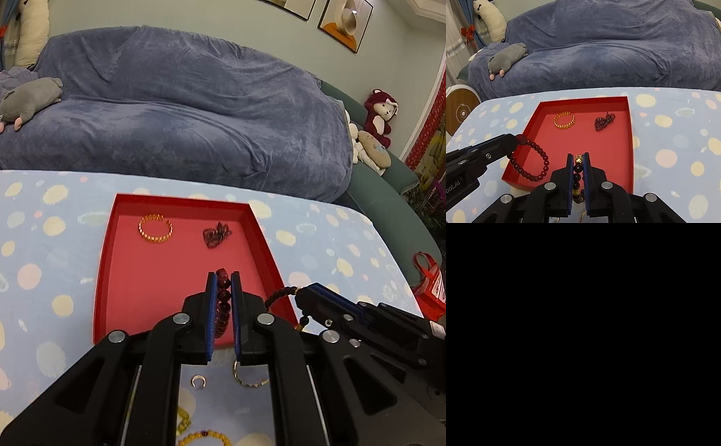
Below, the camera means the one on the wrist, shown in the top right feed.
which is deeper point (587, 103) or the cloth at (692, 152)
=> Point (587, 103)
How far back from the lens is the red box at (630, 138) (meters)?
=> 0.259 meters
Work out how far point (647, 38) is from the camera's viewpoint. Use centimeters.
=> 96.0 centimeters
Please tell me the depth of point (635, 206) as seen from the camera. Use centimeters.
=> 6.3 centimeters
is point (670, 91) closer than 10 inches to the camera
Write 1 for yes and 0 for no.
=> 0
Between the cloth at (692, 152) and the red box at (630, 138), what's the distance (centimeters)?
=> 15.3 centimeters
